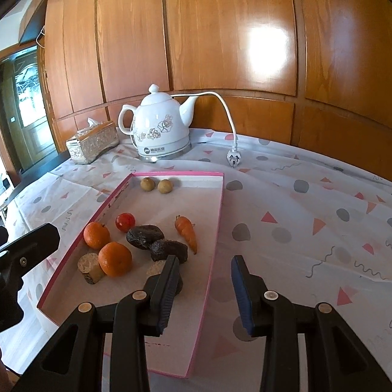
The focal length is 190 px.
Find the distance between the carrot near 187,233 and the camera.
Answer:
9.2 inches
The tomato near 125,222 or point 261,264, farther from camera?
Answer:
the tomato near 125,222
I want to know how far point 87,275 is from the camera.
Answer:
7.0 inches
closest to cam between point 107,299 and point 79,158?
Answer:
point 107,299
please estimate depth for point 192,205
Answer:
11.7 inches
